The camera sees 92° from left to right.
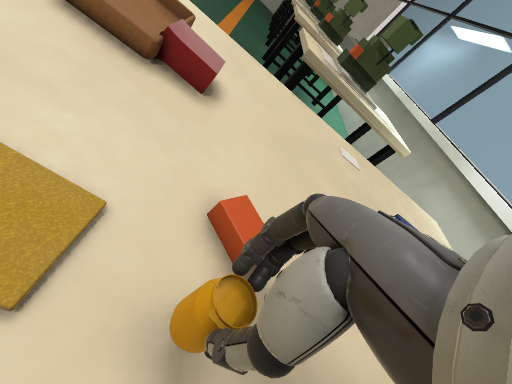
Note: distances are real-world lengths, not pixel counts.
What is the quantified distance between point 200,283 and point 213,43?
560mm

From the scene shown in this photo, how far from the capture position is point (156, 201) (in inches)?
9.63

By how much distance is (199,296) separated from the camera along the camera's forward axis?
0.468 ft

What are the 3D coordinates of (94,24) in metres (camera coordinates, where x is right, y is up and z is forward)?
(-0.219, 0.227, 0.337)

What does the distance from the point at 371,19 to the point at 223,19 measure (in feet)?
18.351

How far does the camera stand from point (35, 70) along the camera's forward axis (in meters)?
0.239

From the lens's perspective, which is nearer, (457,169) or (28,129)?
(28,129)

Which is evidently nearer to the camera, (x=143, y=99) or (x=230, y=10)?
(x=143, y=99)

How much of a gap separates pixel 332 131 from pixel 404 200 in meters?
0.405

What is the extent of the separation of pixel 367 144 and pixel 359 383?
13.751ft

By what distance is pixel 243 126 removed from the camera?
0.447 meters

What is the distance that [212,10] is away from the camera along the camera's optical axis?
3.473 meters

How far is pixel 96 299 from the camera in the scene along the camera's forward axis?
6.72 inches

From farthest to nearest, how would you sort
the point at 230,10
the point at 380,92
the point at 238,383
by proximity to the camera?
the point at 380,92
the point at 230,10
the point at 238,383

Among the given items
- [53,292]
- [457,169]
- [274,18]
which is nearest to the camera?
[53,292]

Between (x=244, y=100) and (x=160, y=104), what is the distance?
22.1cm

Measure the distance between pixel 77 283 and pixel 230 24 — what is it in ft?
14.038

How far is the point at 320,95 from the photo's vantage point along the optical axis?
4021 mm

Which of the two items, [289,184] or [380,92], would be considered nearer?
[289,184]

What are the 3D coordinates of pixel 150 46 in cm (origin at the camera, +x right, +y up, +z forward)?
(-14.9, 20.5, 35.1)

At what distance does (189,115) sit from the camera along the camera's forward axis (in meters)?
0.360

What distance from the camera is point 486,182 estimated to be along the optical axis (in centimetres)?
230.0

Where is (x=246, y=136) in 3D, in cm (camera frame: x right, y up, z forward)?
(-1.7, 9.7, 43.4)
